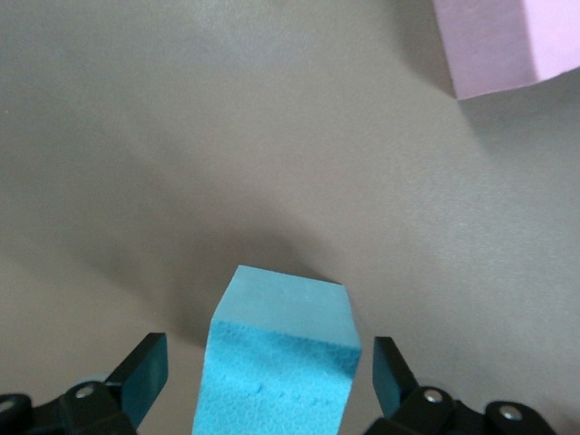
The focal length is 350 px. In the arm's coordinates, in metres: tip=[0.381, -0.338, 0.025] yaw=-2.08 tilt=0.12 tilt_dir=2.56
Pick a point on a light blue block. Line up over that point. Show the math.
Light blue block: at (283, 351)
Spot straight below the gripper: (270, 354)
Gap right in the picture: about 0.008 m
Gap up in the picture: about 0.019 m
Picture right, in the arm's axes = (cos(yaw), sin(yaw)) = (cos(-2.08), sin(-2.08)) = (-0.487, -0.873)
Picture up, in the arm's axes = (-sin(yaw), cos(yaw)) = (0.873, -0.487)
Move = gap right * picture right + gap up * picture up = 0.008 * (-0.487, -0.873) + 0.019 * (0.873, -0.487) = (0.013, -0.016) m
Target = tip + move = (0.381, -0.338) + (0.013, -0.016) = (0.394, -0.354) m
Distance to move = sqrt(0.013^2 + (-0.016)^2) = 0.021 m
Lined up before the move (within 0.02 m)? 0.021 >= 0.02, so no
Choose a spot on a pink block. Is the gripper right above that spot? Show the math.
Pink block: at (504, 44)
Spot straight below the gripper: (270, 354)
Gap right in the picture: about 0.087 m
Gap up in the picture: about 0.129 m
Picture right, in the arm's axes = (cos(yaw), sin(yaw)) = (cos(-2.08), sin(-2.08)) = (-0.487, -0.873)
Picture up, in the arm's axes = (-sin(yaw), cos(yaw)) = (0.873, -0.487)
Move = gap right * picture right + gap up * picture up = 0.087 * (-0.487, -0.873) + 0.129 * (0.873, -0.487) = (0.070, -0.139) m
Target = tip + move = (0.381, -0.338) + (0.070, -0.139) = (0.451, -0.477) m
Distance to move = sqrt(0.070^2 + (-0.139)^2) = 0.156 m
Lined up (within 0.02 m)? 0.156 >= 0.02, so no
